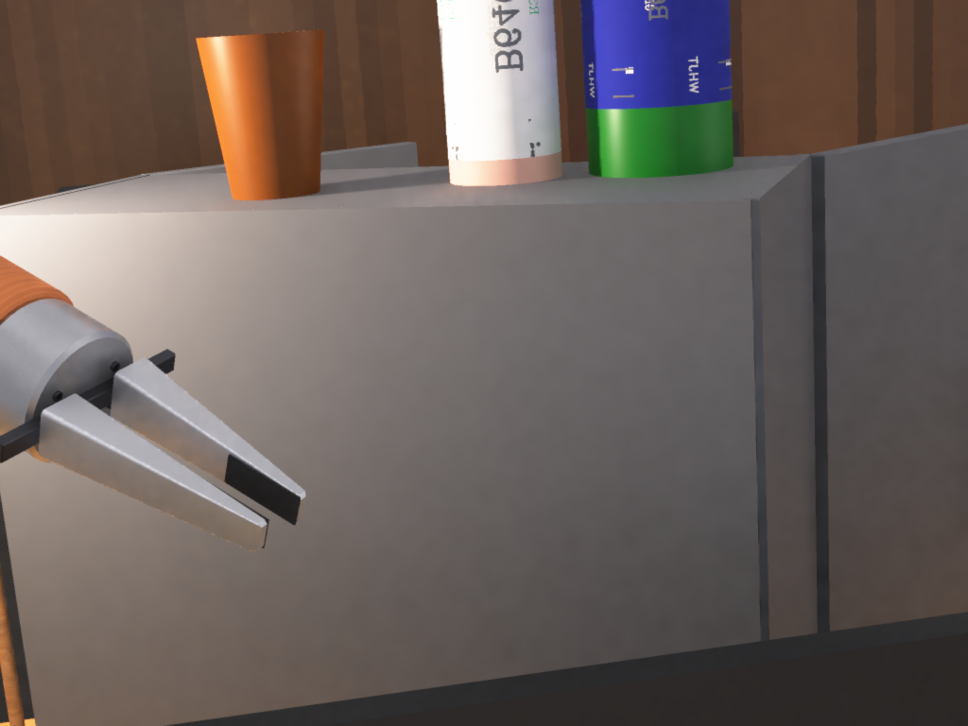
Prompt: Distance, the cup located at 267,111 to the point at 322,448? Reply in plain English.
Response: Best guess: 19.9 centimetres.

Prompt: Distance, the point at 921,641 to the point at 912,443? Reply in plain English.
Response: Best guess: 42.1 centimetres.

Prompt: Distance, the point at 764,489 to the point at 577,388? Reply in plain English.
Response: Best guess: 11.1 centimetres.

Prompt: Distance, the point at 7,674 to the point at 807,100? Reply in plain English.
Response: Best guess: 286.8 centimetres.

